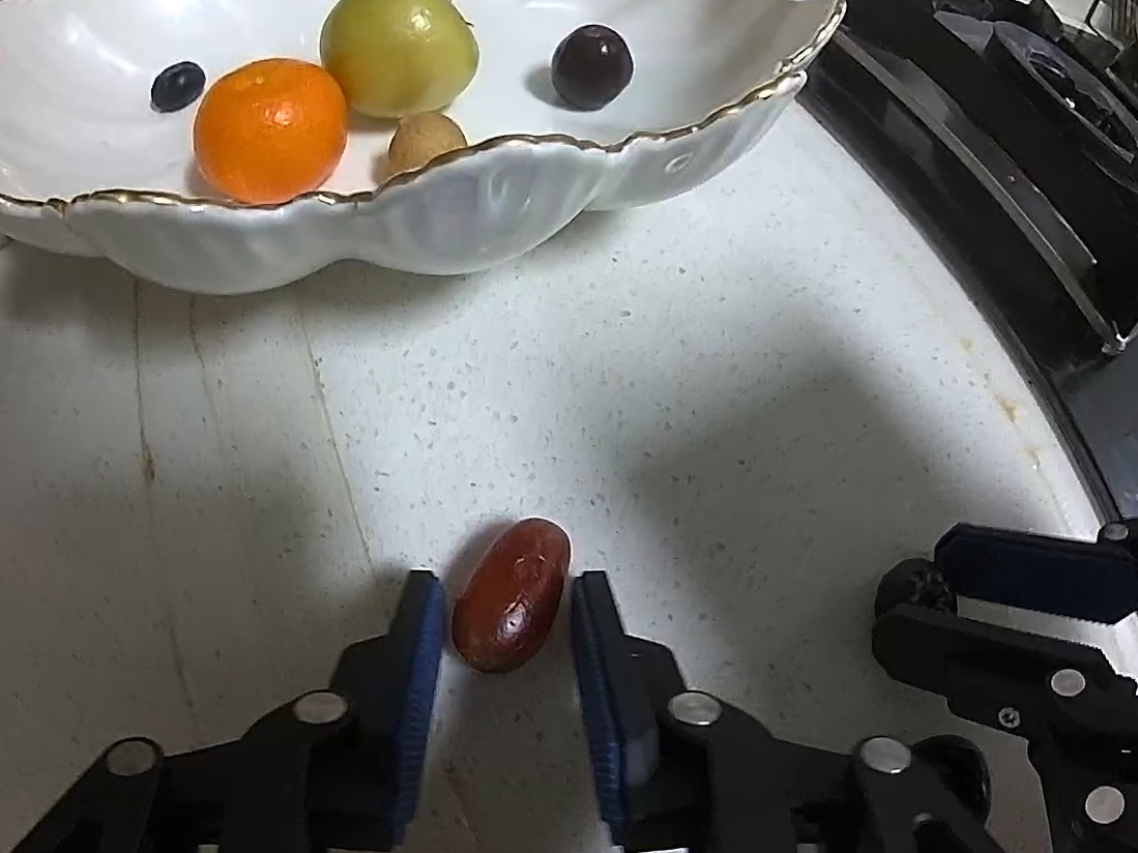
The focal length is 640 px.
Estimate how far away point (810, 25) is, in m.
0.13
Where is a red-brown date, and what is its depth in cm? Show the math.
Position in the image: (509, 596)
Edges: (471, 667), (559, 526)
Size in the image = √((559 − 471)² + (667 − 526)²) = 166 px
True size ≈ 3.2 cm
Depth = focal length × true size ÷ size in the image = 640 × 3.2 ÷ 166 = 12.3 cm
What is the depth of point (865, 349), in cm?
16.0
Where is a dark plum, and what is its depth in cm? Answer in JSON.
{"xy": [590, 66], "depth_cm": 17.5}
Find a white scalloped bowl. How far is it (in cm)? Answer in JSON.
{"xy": [534, 209], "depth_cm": 10.9}
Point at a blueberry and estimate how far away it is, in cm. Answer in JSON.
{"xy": [178, 86], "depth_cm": 18.9}
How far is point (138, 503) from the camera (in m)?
0.14
